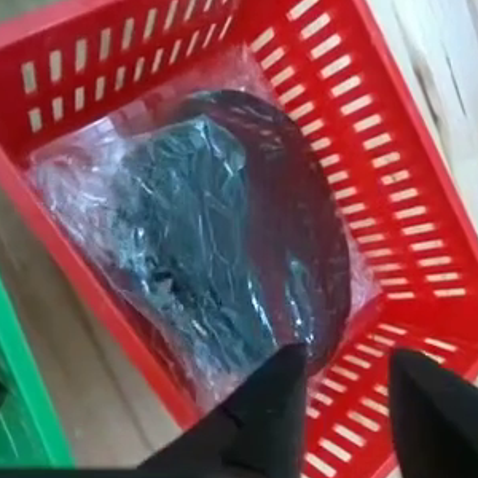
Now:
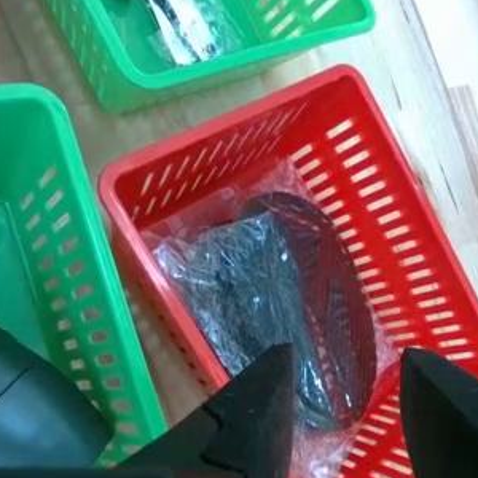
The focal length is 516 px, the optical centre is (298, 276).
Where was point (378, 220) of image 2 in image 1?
[355, 127]
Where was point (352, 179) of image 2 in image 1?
[323, 73]
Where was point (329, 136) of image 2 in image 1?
[292, 15]
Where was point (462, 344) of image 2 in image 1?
[454, 280]
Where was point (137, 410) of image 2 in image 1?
[15, 371]
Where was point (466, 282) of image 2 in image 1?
[459, 207]
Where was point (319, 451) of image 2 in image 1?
hidden
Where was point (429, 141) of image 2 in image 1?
[435, 27]
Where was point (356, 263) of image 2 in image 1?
[329, 180]
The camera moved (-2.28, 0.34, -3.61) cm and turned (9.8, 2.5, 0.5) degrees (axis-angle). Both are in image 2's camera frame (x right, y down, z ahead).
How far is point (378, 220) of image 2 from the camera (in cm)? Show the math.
Match in image 1: (355, 127)
Lens distortion: small
Without the rotation = (355, 127) rotated by (-9.8, -2.5, -0.5) degrees = (330, 219)
Parallax in x = 330 - 378 = -48 px
Pixels from centre = 330 - 298 = 32 px
Depth = (focal length · move right - pixels from centre · move ahead) / parallax = (516 · (-2.28) - 32 · (-3.61)) / (-48) = (-1176.48 - (-115.52)) / (-48) = -1060.96 / (-48) = 22.1 cm
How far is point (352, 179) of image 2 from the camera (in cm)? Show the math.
Match in image 1: (323, 73)
Lens distortion: small
Without the rotation = (323, 73) rotated by (-9.8, -2.5, -0.5) degrees = (298, 169)
Parallax in x = 298 - 352 = -54 px
Pixels from centre = 298 - 298 = 0 px
Depth = (focal length · move right - pixels from centre · move ahead) / parallax = (516 · (-2.28) - 0 · (-3.61)) / (-54) = (-1176.48 - 0) / (-54) = -1176.48 / (-54) = 21.8 cm
